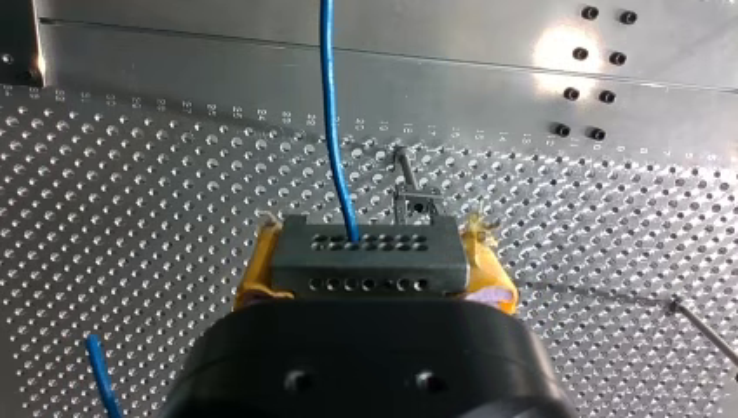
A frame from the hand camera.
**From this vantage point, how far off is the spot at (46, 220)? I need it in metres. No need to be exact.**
0.45 metres from the camera.

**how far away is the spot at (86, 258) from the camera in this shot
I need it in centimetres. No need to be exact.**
About 47 centimetres.

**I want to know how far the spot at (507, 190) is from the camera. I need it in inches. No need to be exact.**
Approximately 18 inches.

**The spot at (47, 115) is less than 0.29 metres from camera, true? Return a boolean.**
False

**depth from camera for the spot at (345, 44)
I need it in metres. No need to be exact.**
Maybe 0.40 metres.

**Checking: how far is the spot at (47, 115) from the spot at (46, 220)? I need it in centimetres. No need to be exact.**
9 centimetres or so.

